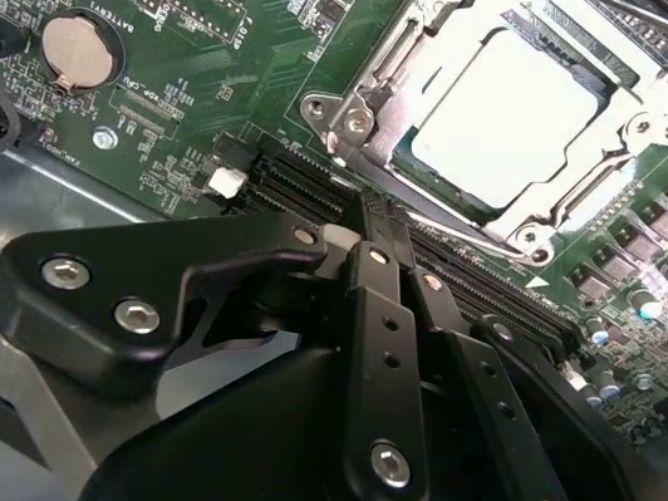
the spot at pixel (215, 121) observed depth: 0.16 m
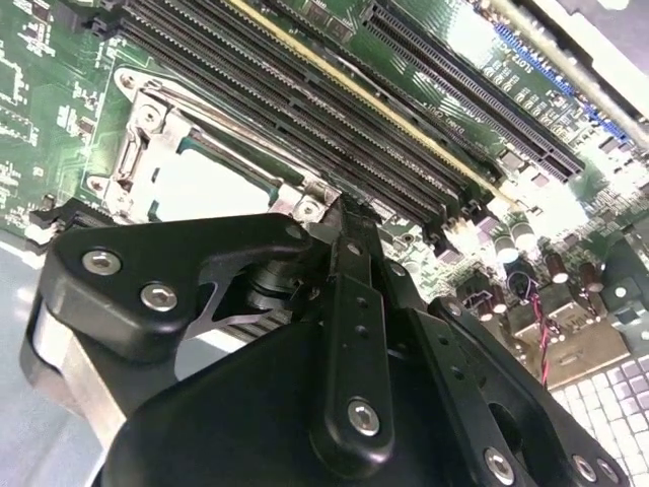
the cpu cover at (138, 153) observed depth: 0.16 m
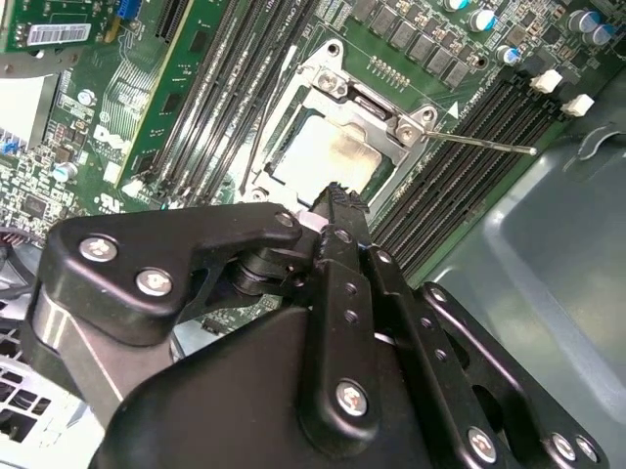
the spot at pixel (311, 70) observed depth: 0.18 m
